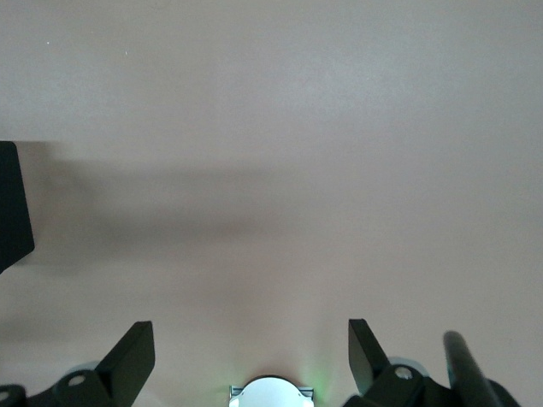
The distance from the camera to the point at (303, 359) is 28.3 inches.
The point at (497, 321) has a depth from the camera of 26.5 inches.
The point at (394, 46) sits 22.0 inches from the camera.
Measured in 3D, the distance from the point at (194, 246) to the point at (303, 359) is 13.5 inches.
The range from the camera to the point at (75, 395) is 3.8 inches.
